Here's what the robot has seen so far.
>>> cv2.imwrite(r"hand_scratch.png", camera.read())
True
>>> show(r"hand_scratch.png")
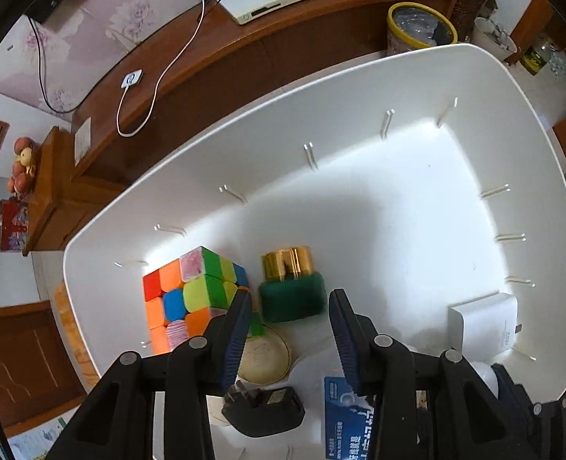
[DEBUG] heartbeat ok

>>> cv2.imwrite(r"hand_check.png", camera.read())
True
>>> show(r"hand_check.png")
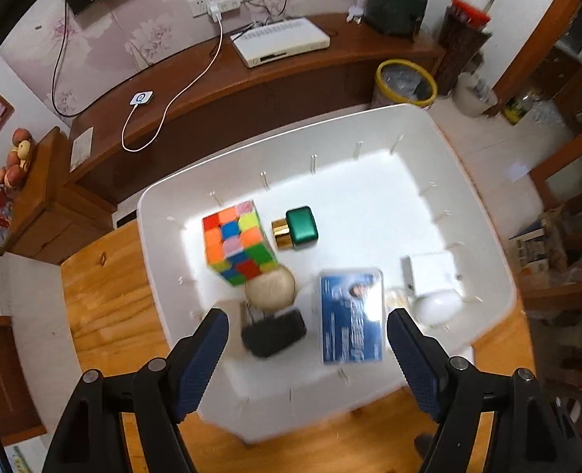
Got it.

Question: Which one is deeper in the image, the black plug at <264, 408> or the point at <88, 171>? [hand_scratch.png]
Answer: The point at <88, 171>

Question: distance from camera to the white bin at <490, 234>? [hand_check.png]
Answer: ~182 millimetres

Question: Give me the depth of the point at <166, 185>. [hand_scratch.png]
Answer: ~110 millimetres

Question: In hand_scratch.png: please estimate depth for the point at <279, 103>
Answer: ~88 millimetres

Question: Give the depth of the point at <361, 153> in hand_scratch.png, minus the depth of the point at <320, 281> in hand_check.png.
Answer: -53 millimetres

